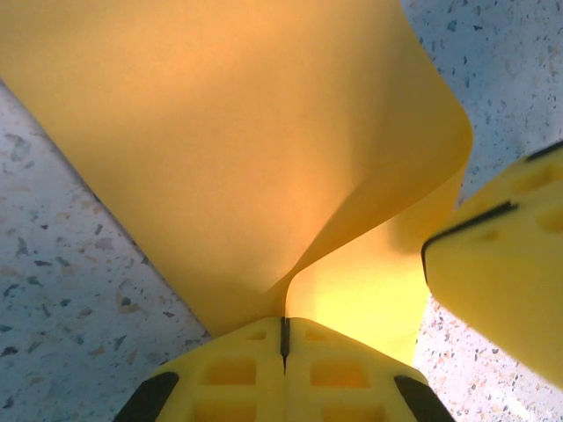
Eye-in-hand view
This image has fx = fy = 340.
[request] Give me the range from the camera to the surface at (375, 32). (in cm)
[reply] 9.6
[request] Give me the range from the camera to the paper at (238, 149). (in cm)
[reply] 8.4
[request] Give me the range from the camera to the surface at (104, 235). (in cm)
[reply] 7.4
